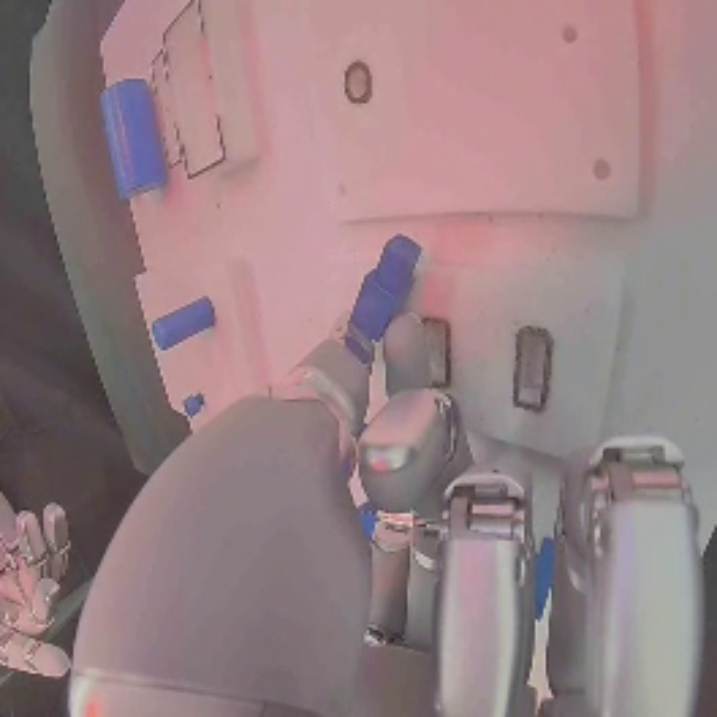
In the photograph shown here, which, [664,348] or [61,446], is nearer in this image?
[664,348]

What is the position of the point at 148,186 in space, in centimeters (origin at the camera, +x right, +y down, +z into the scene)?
(-13.8, -9.7, 21.6)

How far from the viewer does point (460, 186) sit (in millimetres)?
115

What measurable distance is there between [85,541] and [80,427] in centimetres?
34.1

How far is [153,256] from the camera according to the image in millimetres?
277

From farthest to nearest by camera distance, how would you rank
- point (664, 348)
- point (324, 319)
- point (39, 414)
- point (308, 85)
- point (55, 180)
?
point (39, 414)
point (55, 180)
point (324, 319)
point (308, 85)
point (664, 348)

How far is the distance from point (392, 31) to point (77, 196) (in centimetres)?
46.0

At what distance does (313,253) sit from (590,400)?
0.411 ft

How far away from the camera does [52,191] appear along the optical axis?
451 mm

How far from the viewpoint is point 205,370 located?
25.9 cm

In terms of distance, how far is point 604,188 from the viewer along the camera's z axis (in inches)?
3.50

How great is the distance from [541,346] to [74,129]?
0.493 meters

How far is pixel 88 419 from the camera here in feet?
2.968

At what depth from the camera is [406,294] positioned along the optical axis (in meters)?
0.138

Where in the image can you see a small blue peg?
[381, 289]

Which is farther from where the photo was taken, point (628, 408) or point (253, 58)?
point (253, 58)

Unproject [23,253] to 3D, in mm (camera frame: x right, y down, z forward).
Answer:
(-843, -250, 698)

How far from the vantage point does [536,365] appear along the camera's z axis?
0.382 ft
